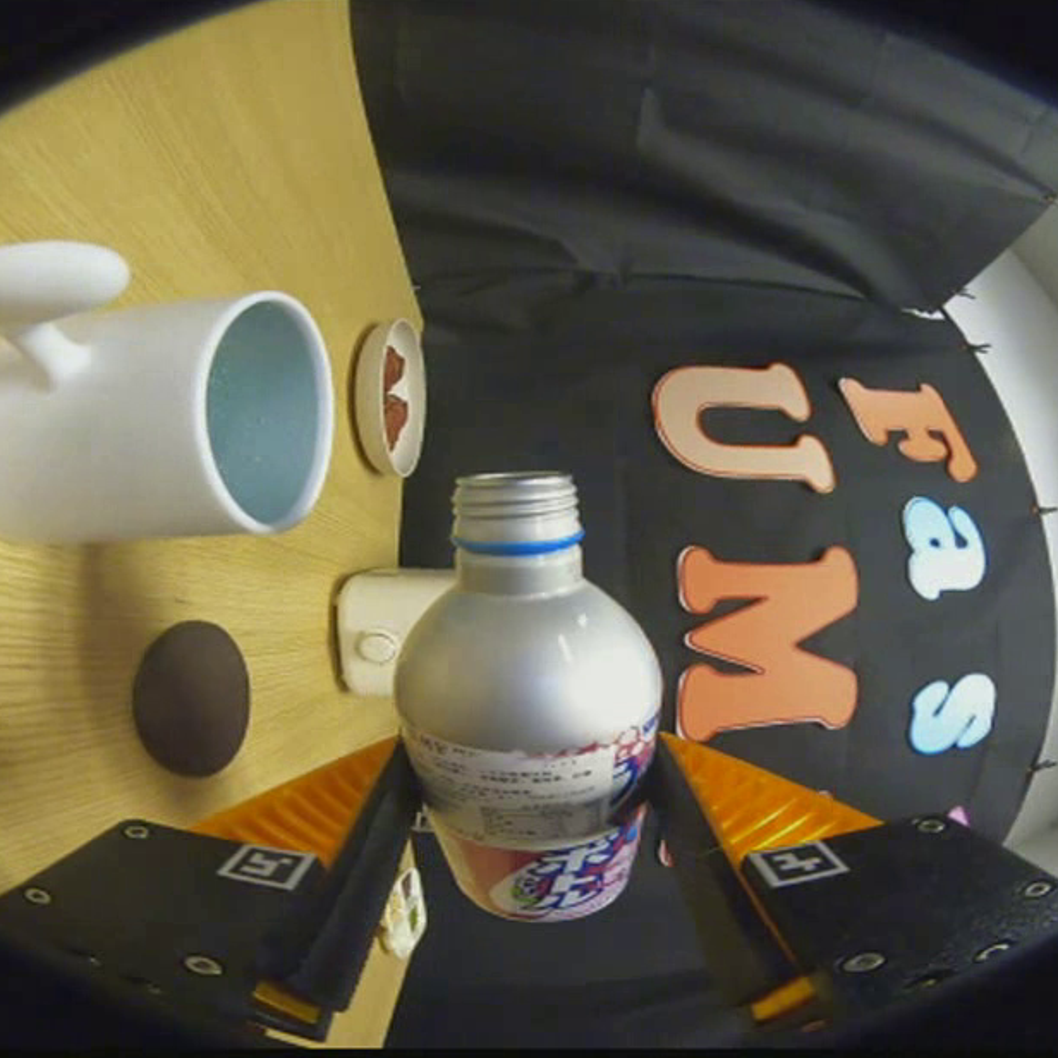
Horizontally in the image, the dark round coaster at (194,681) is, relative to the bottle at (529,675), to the left.
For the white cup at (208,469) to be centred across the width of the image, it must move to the right.
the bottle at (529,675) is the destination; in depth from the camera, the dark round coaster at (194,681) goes closer
